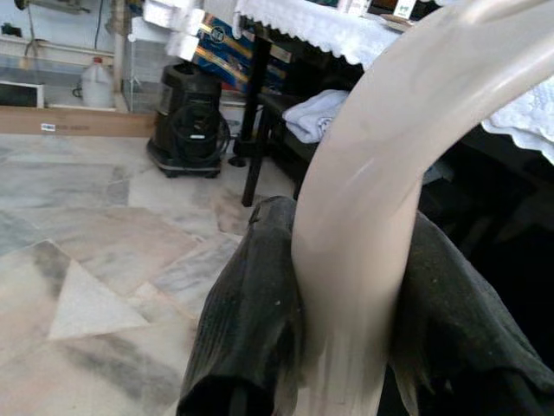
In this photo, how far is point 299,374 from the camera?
0.225ft

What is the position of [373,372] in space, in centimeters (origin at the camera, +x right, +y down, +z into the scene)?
(2.0, 3.5, 7.1)

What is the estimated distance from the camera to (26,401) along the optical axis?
0.665m

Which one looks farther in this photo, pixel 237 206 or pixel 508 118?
pixel 237 206

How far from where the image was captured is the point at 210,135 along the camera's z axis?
4.384ft

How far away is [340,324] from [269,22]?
1318 millimetres

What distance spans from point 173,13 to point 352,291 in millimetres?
1619

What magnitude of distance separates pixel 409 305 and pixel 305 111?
930mm

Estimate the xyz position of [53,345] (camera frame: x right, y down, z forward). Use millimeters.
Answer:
(-488, 313, 760)

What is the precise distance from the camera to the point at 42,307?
0.821 meters

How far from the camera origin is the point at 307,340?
0.067 meters

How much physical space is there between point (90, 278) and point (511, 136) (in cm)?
99.6

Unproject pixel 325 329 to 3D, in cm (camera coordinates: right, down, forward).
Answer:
(0.9, 2.4, 6.5)

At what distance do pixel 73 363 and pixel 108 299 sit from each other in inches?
6.60

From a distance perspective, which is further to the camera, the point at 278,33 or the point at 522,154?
the point at 278,33

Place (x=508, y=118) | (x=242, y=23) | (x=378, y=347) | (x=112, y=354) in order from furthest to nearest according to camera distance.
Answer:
(x=242, y=23) > (x=112, y=354) > (x=508, y=118) > (x=378, y=347)

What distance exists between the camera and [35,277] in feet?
2.871

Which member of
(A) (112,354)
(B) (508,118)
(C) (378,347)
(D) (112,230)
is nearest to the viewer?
(C) (378,347)

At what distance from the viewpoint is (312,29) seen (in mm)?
1060

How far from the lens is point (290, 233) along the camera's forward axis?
6.9cm

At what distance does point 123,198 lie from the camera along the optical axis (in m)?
1.207

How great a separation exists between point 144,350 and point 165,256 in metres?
0.296

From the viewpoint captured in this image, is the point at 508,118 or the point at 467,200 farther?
the point at 467,200
